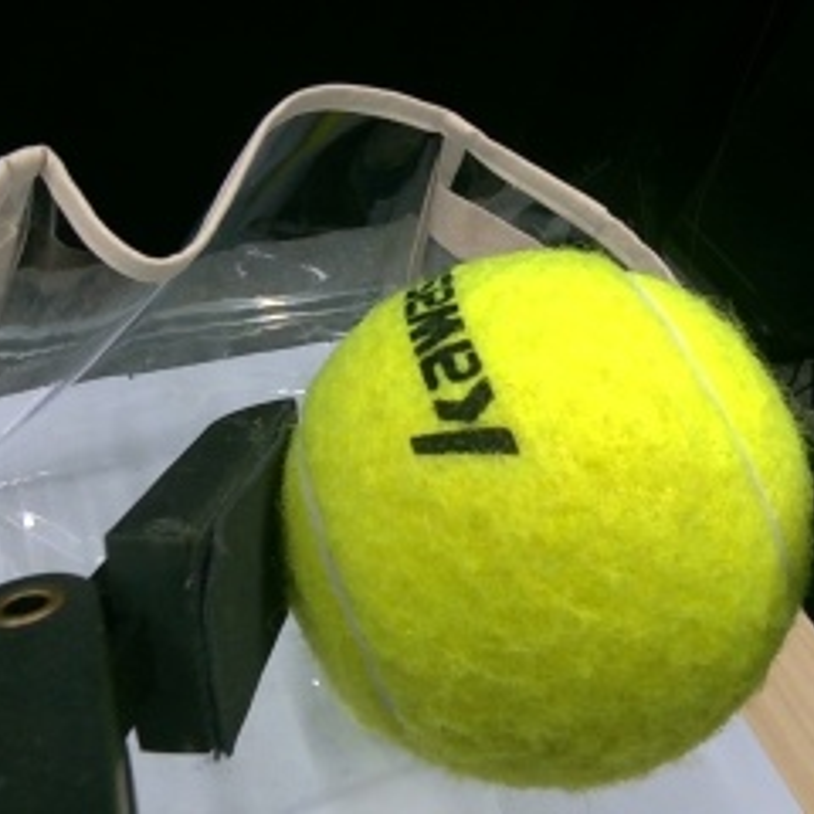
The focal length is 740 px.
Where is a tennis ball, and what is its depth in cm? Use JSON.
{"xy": [547, 500], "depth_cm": 6.9}
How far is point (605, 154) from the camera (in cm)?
143.1
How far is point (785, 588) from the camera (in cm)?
7.7
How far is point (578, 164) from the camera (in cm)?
145.5
